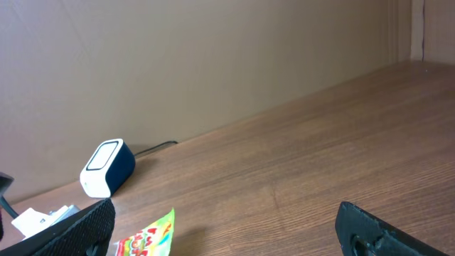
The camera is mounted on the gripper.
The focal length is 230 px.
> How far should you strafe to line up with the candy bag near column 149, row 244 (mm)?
left 102 millimetres
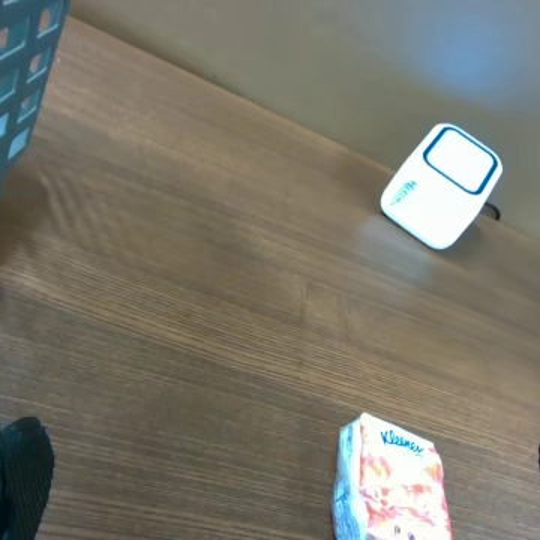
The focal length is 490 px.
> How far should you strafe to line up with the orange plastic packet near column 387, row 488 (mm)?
right 43 millimetres
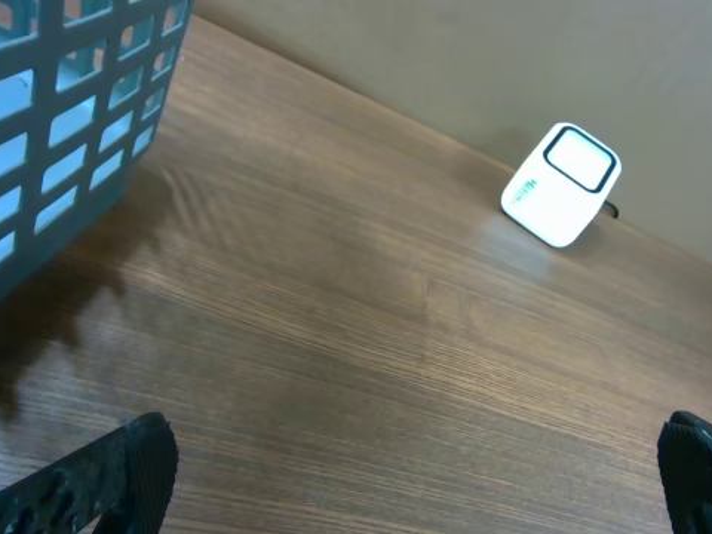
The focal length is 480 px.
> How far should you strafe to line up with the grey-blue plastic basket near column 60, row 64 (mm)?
left 115 millimetres
